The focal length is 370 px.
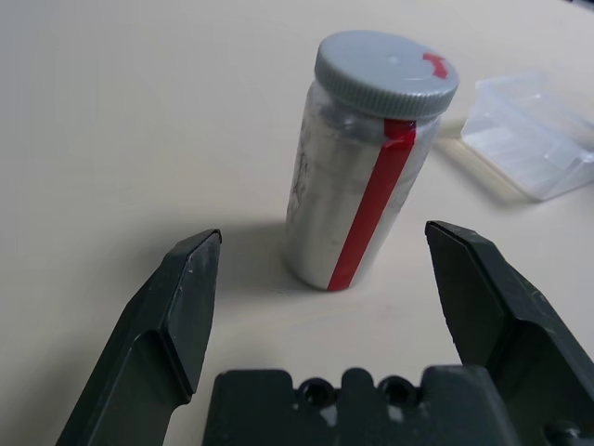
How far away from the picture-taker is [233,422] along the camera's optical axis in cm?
5.6

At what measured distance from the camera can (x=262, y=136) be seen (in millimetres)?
268

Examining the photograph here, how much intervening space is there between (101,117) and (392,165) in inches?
8.54

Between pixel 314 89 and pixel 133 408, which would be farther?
pixel 314 89

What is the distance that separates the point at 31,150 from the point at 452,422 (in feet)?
0.856

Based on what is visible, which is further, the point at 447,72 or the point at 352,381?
the point at 447,72

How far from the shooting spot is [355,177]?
13.5cm

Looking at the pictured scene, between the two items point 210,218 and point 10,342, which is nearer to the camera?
point 10,342

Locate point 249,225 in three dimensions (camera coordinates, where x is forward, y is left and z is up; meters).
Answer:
(0.209, 0.029, 0.000)

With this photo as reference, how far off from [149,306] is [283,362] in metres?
0.092

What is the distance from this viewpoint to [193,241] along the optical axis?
0.109m

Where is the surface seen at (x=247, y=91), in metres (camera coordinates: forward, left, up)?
(0.307, 0.044, 0.112)

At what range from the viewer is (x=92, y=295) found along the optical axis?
16.6 cm

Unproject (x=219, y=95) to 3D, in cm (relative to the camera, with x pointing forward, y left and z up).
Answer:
(29.6, 6.5, 10.6)

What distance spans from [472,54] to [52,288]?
20.25 inches

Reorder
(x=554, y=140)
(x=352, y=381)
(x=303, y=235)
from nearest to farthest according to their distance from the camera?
(x=352, y=381), (x=303, y=235), (x=554, y=140)

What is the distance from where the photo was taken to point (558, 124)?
369 mm

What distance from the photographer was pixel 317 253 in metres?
0.170

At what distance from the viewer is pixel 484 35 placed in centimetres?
52.9

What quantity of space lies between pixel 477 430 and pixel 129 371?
0.062 m

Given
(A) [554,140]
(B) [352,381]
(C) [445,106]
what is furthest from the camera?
(A) [554,140]

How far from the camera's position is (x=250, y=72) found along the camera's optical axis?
0.331 m

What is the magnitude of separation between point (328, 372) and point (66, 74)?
0.957ft
